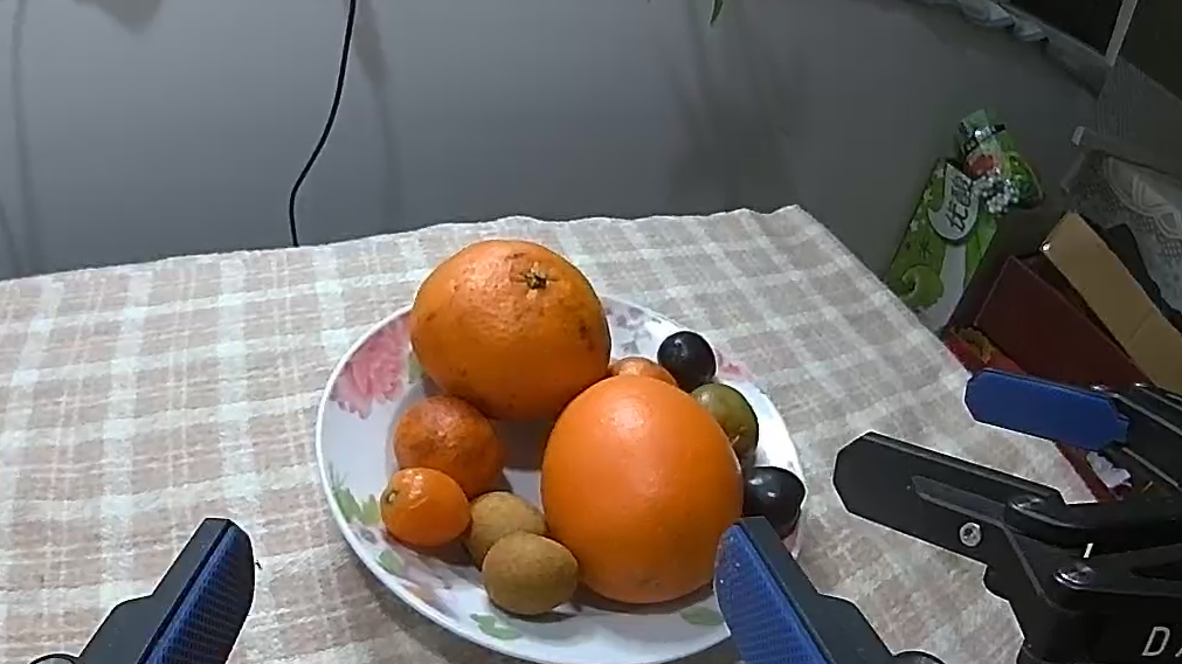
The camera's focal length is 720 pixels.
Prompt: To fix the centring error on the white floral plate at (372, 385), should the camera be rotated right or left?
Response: left

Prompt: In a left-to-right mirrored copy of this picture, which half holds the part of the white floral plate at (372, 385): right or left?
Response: right

